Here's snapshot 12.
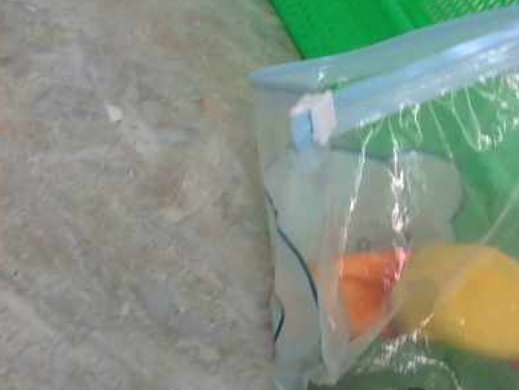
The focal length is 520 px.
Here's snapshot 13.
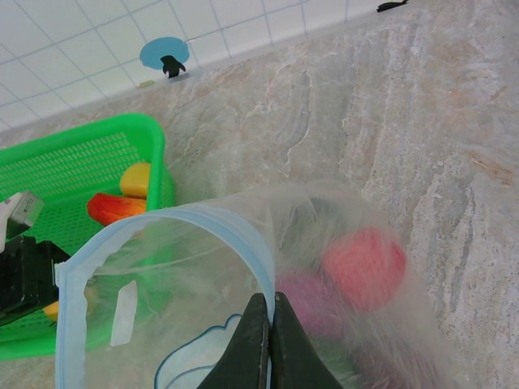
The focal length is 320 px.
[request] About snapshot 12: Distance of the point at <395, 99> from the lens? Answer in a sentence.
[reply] The point at <395, 99> appears at a camera distance of 15.0 centimeters.
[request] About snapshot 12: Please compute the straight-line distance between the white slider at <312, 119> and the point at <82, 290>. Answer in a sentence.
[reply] From the white slider at <312, 119> to the point at <82, 290> it is 13.6 centimeters.
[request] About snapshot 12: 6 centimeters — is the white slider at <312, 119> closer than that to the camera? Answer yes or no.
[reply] no
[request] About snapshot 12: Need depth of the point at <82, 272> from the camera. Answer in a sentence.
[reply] Relative to the camera, the point at <82, 272> sits at a depth of 22.6 centimeters.
